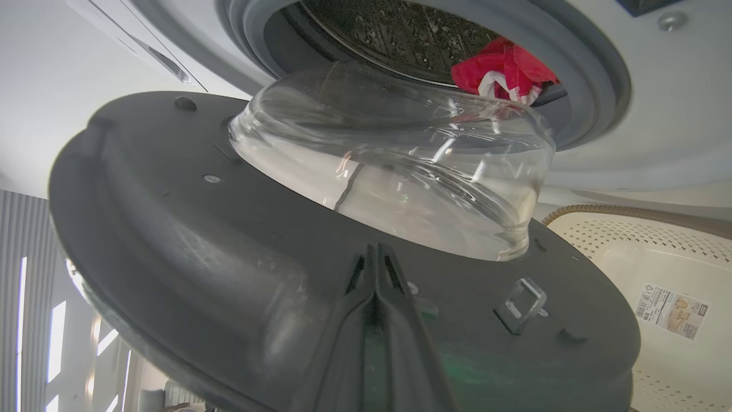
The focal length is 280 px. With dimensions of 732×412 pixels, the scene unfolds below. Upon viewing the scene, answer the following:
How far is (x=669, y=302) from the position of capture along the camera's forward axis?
0.397 meters

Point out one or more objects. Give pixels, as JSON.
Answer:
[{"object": "grey slatted wall", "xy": [34, 274]}]
